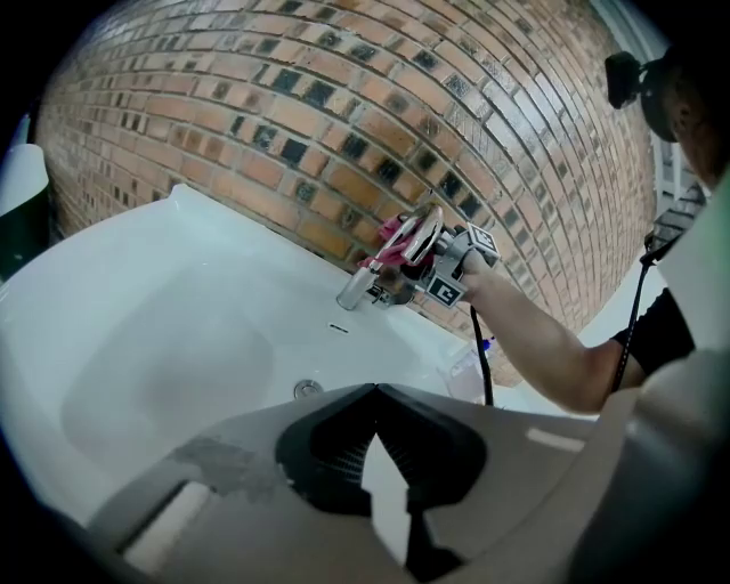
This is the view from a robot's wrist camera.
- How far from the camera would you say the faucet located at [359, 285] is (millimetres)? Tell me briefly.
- Maybe 338 millimeters.
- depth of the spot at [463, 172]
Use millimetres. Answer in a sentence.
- That's 279 millimeters.
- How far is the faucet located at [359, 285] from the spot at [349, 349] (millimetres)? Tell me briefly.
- Looks like 132 millimeters.
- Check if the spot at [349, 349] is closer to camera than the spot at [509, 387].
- yes
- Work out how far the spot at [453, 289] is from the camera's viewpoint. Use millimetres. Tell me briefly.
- About 246 millimeters.
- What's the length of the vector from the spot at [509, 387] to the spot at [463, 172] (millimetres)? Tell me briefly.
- Best guess: 1223 millimeters.
